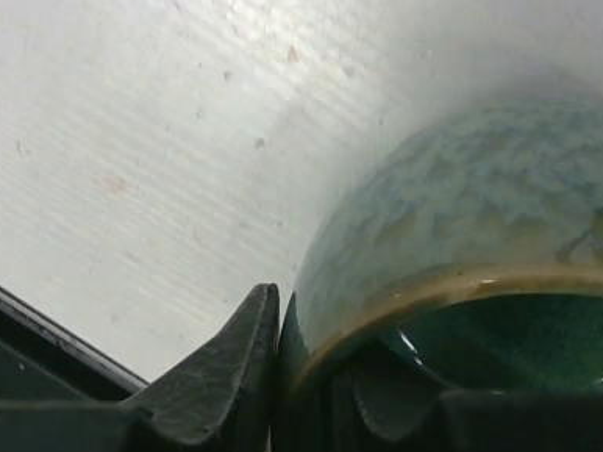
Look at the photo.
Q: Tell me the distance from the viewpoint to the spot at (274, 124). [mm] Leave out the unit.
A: 172
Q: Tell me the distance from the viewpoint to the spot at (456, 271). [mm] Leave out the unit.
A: 83
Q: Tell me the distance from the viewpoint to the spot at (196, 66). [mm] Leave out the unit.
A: 171
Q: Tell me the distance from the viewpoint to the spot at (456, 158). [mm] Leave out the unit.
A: 105
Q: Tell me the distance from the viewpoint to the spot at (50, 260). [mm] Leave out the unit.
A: 216
